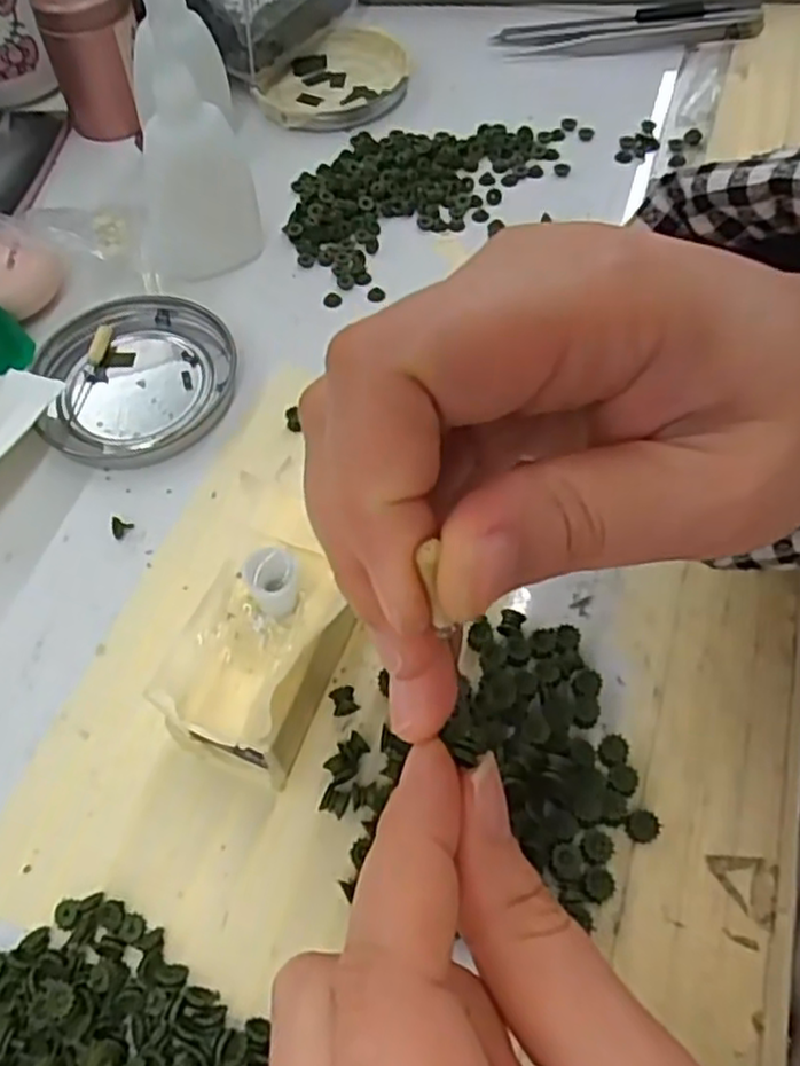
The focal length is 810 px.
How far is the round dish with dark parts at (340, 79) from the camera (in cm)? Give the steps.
Edge pixels: (253, 89), (408, 88)
Physical span ≈ 8.0 cm
Span in the image = √((408 − 253)² + (89 − 88)²) = 155 px
Distance from the camera = focal length × physical span / span in the image = 810 × 8.0 / 155 = 41.8 cm
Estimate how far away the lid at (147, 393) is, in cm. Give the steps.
Edge pixels: (31, 371), (237, 371)
Physical span ≈ 7.9 cm
Span in the image = 237 − 31 = 206 px
Distance from the camera = focal length × physical span / span in the image = 810 × 7.9 / 206 = 31.1 cm
